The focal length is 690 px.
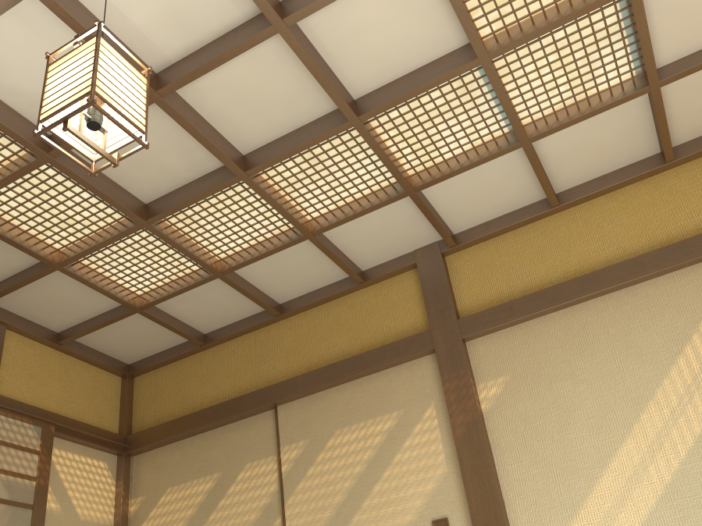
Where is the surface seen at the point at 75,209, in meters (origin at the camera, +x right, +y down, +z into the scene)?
(-1.63, -0.32, 4.08)

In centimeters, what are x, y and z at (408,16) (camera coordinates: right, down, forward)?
(27, -117, 331)

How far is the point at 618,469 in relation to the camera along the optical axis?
3.71 m

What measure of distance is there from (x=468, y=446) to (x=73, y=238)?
2736 millimetres

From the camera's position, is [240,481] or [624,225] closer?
[624,225]

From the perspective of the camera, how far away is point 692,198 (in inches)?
165

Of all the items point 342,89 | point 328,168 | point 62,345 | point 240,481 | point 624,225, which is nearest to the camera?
point 342,89

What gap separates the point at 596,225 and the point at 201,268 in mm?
2592

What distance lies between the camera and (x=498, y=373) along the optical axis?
4.28 meters

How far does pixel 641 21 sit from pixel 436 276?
6.63 ft

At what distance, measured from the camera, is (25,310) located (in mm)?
4908

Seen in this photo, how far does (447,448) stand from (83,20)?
120 inches

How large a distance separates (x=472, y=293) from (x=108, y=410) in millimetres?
3038

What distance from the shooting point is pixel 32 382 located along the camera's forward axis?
16.2 ft

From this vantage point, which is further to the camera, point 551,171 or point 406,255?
point 406,255

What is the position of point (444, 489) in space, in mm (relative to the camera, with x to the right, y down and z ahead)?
(560, 1356, 4117)

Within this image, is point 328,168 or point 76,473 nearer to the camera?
point 328,168

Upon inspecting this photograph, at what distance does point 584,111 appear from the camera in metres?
3.84

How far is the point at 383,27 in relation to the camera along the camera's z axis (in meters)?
3.34

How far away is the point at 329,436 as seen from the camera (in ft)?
15.3

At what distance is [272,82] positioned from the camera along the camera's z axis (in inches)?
139

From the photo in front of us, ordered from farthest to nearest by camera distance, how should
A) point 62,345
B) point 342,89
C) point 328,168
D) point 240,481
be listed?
point 62,345 → point 240,481 → point 328,168 → point 342,89

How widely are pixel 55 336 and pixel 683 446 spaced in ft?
14.1
